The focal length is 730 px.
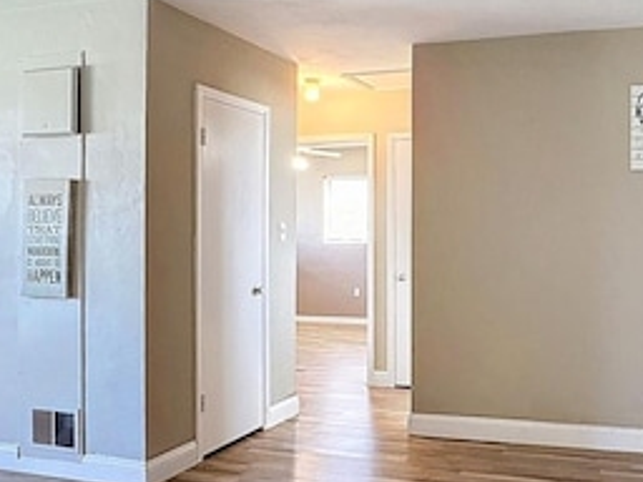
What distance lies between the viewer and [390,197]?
22.1 ft

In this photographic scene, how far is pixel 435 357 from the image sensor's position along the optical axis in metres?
4.75

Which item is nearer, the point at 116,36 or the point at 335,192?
the point at 116,36

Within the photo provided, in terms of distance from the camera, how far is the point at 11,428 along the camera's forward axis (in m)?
4.50

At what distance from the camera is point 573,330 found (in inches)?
172

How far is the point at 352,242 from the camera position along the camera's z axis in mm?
11667

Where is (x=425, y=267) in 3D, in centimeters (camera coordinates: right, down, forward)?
(72, 18, 482)

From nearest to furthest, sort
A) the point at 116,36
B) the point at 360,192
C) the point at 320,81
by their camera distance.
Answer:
1. the point at 116,36
2. the point at 320,81
3. the point at 360,192

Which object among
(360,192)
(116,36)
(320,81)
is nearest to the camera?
(116,36)

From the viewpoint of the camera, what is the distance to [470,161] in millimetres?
4692

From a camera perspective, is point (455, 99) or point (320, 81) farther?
point (320, 81)

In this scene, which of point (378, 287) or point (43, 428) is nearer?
point (43, 428)

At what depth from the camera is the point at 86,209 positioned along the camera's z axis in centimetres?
427

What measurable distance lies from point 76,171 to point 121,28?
803 mm

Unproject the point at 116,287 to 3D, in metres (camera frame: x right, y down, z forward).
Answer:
(-1.04, 0.26, 4.16)

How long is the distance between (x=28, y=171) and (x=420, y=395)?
2667mm

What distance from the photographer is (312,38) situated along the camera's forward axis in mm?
4794

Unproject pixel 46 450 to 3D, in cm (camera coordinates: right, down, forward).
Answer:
(-148, 118, 437)

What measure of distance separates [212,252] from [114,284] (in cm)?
66

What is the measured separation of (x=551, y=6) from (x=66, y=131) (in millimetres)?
2708

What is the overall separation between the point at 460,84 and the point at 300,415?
2.70 meters

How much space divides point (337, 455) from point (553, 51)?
285cm

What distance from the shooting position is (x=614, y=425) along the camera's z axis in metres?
4.21
